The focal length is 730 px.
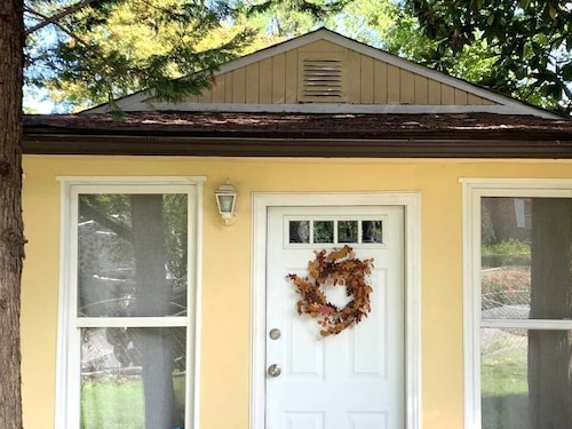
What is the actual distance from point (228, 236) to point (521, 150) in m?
1.97

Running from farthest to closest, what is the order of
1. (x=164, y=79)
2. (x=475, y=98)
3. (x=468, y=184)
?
(x=475, y=98) > (x=468, y=184) > (x=164, y=79)

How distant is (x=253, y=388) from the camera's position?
4.81 m

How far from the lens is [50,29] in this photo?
15.5 ft

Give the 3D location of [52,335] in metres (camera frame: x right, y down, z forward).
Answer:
(-1.53, 0.80, 4.87)

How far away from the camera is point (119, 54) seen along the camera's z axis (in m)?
4.13

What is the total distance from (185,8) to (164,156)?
920mm

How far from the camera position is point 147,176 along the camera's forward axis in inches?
195

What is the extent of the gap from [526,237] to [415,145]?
42.7 inches

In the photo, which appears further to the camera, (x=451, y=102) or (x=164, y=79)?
(x=451, y=102)

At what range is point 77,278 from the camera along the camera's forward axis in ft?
16.3

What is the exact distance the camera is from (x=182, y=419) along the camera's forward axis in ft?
16.1

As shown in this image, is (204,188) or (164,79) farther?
(204,188)

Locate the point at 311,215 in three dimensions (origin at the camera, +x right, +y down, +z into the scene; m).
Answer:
(0.18, 0.01, 4.96)

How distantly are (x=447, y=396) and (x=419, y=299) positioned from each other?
0.66m

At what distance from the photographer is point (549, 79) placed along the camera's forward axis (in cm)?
821

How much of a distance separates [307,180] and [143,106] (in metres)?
1.92

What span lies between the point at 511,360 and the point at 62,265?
307cm

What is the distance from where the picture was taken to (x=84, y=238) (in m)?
5.01

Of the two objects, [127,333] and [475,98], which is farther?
[475,98]

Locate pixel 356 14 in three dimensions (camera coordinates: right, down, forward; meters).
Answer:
(1.82, -5.15, 18.80)

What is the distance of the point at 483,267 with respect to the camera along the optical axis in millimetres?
4855

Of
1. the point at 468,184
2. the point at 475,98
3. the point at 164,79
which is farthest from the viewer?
the point at 475,98
